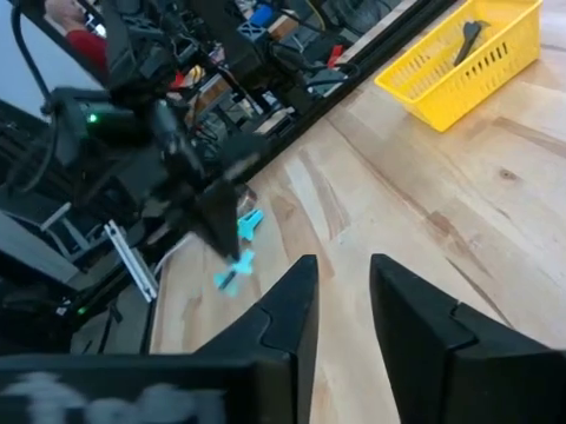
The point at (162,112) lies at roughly 423 mm from the camera.
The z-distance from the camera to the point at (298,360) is 61 mm.
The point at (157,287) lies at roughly 630 mm from the camera.
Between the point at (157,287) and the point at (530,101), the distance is 565 mm.
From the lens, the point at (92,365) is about 35 mm away.
